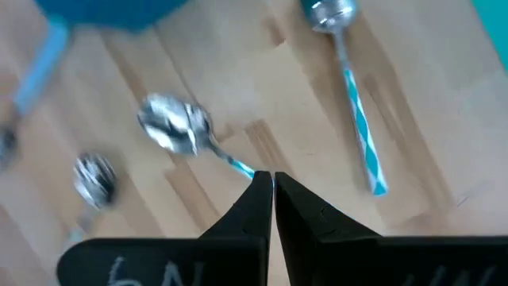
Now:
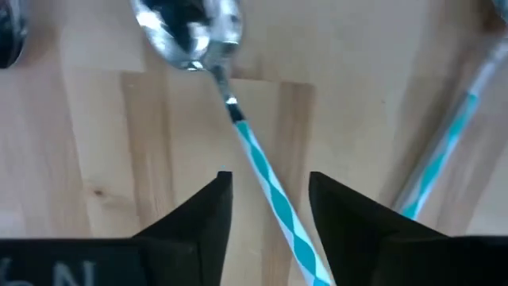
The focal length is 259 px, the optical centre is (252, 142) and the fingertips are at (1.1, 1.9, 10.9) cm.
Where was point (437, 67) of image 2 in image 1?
[320, 67]
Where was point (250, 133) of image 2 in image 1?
[242, 165]
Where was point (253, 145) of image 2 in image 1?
[248, 171]
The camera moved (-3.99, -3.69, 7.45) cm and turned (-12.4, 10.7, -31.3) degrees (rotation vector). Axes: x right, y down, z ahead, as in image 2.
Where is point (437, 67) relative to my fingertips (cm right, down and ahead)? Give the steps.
Match in image 1: (320, 67)
Lens distortion: small
Without the rotation = (320, 67) rotated by (12.4, -10.7, 31.3) degrees = (320, 45)
Shift in x = 320 - 437 = -117 px
Pixels from centre = 320 - 252 = 68 px
Depth = (focal length * move right - pixels from centre * move ahead) / shift = (259 * (-3.99) - 68 * 7.45) / (-117) = (-1033.41 - 506.6) / (-117) = -1540.01 / (-117) = 13.2 cm
Right of the camera ≈ 9.6 cm
Down from the camera ≈ -3.9 cm
Offset = (right, down, depth) - fingertips = (9.6, -3.9, 13.2) - (1.1, 1.9, 10.9) = (8.5, -5.8, 2.3) cm
Between the fingers? no
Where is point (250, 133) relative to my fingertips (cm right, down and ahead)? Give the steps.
Match in image 1: (242, 165)
Lens distortion: small
Without the rotation = (242, 165) rotated by (12.4, -10.7, 31.3) degrees = (199, 89)
Shift in x = 199 - 250 = -51 px
Pixels from centre = 199 - 252 = -53 px
Depth = (focal length * move right - pixels from centre * move ahead) / shift = (259 * (-3.99) - (-53) * 7.45) / (-51) = (-1033.41 - (-394.85)) / (-51) = -638.56 / (-51) = 12.5 cm
Right of the camera = (x - centre x) * depth / focal length = (250 - 252) * 12.5 / 259 = -0.1 cm
Down from the camera = (y - centre y) * depth / focal length = (133 - 142) * 12.5 / 259 = -0.4 cm
Offset = (right, down, depth) - fingertips = (-0.1, -0.4, 12.5) - (1.1, 1.9, 10.9) = (-1.2, -2.3, 1.6) cm
Between the fingers? no
